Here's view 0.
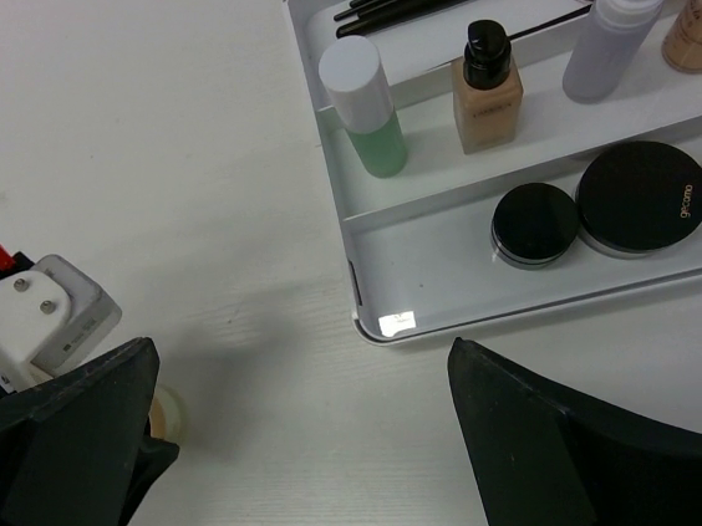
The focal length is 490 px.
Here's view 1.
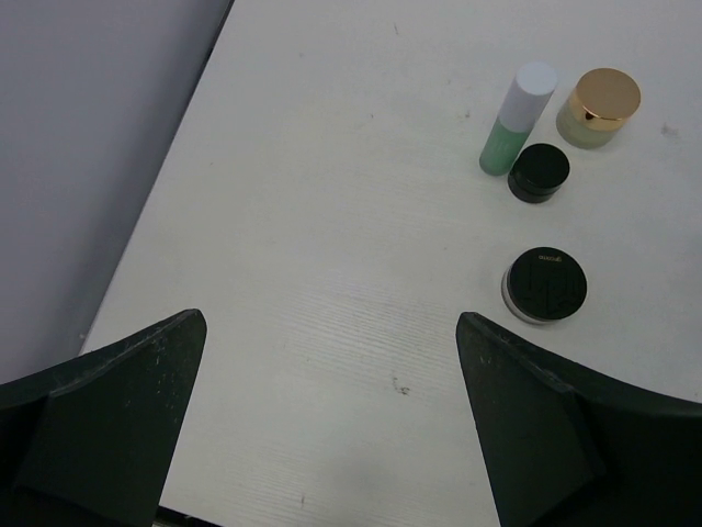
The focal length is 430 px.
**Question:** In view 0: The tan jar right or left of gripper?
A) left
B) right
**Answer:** A

